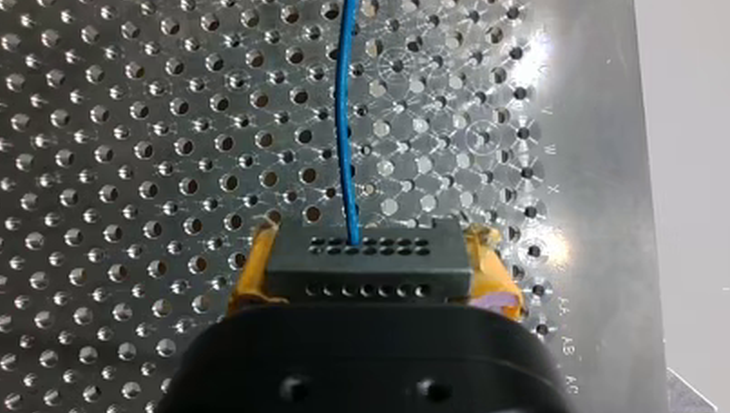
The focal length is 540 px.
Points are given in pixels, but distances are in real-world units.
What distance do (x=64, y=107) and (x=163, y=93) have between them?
2.02 inches

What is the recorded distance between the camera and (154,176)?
285 millimetres

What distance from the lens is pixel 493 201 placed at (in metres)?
0.29

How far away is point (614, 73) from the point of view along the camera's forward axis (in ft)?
0.95

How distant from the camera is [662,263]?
0.30 meters

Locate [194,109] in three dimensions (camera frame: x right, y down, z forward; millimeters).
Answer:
(-88, -50, 285)

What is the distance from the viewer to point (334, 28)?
0.28 m

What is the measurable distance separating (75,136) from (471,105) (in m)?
0.21

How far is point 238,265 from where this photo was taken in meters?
0.29

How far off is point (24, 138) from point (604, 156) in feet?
0.99

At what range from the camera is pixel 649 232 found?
11.33 inches

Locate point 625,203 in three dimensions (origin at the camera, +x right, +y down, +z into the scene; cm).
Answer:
(13.8, -0.1, 28.8)

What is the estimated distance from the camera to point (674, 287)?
29.9 cm

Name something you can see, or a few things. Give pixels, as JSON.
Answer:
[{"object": "blue cable", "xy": [343, 118]}, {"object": "black connector", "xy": [357, 250]}]

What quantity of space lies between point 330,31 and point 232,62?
5.3 cm
